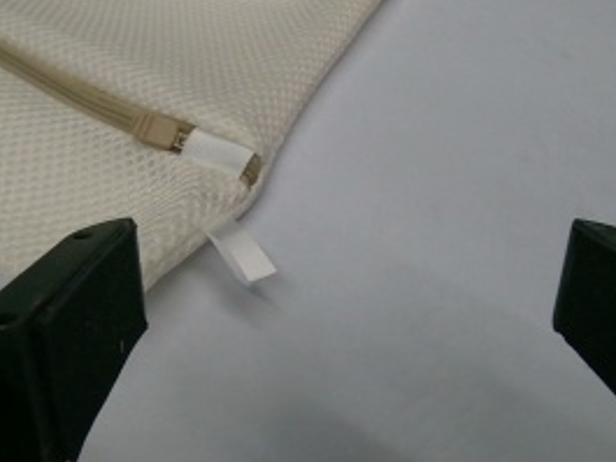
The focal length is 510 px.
<question>If I'm looking through this camera, how far away is the spot at 489,61? Roughly is fine.</question>
<answer>Roughly 244mm.</answer>
<question>From this vantage point, how far off is the spot at 414,45? Roughly is fine.</question>
<answer>Roughly 247mm.</answer>
<question>How far is the spot at 489,61 from the spot at 424,186? Roughly is fine.</question>
<answer>Roughly 96mm.</answer>
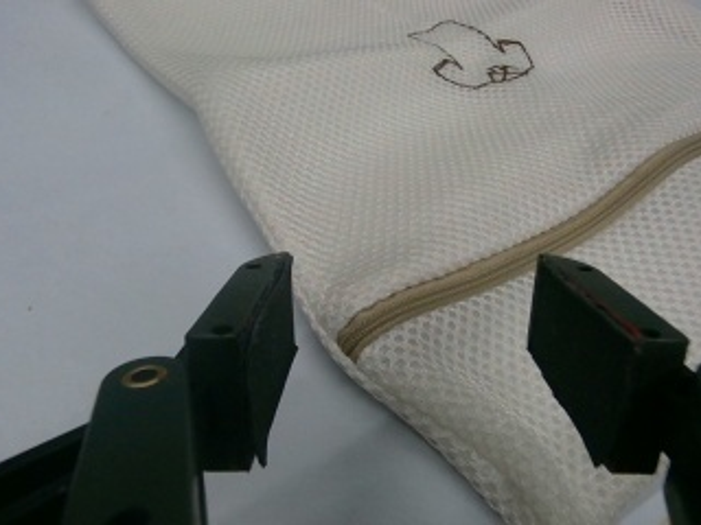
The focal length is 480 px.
<question>If I'm looking through this camera, how far away is the spot at 583,353? Roughly is fine.</question>
<answer>Roughly 79mm.</answer>
<question>From this vantage point, how far off is the spot at 480,108? Roughly is fine.</question>
<answer>Roughly 222mm.</answer>
<question>How far is the spot at 445,462 from the spot at 480,108? Roughly is fine.</question>
<answer>Roughly 164mm.</answer>
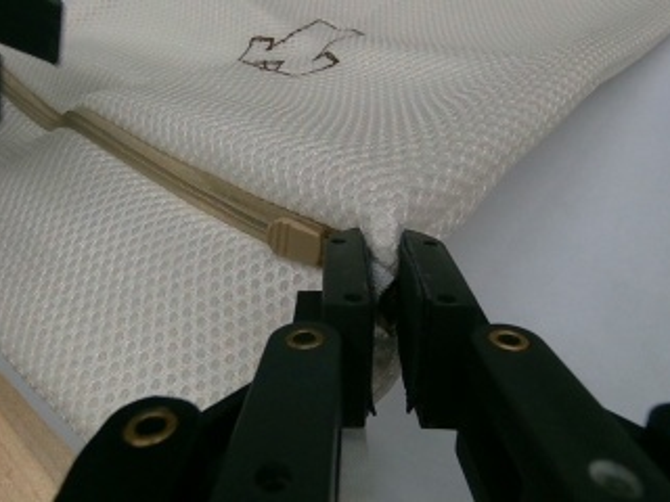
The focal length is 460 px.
<question>If I'm looking through this camera, how far away is the spot at 340,55? Roughly is fine.</question>
<answer>Roughly 243mm.</answer>
<question>From this vantage point, how far off is the spot at 421,174? Roughly is fine.</question>
<answer>Roughly 109mm.</answer>
<question>How far is the spot at 352,141 from the spot at 639,143? Roughly is fine.</question>
<answer>Roughly 148mm.</answer>
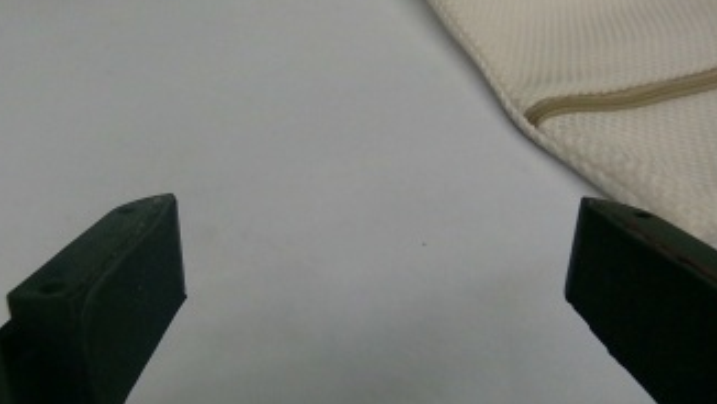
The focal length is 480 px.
<question>If I'm looking through this camera, how far away is the spot at 693,146? Roughly is fine.</question>
<answer>Roughly 195mm.</answer>
<question>From this vantage point, how far off is the spot at 1,264? Roughly is fine.</question>
<answer>Roughly 165mm.</answer>
<question>How far is the spot at 1,264 from the spot at 379,361? Roughly is fine.</question>
<answer>Roughly 140mm.</answer>
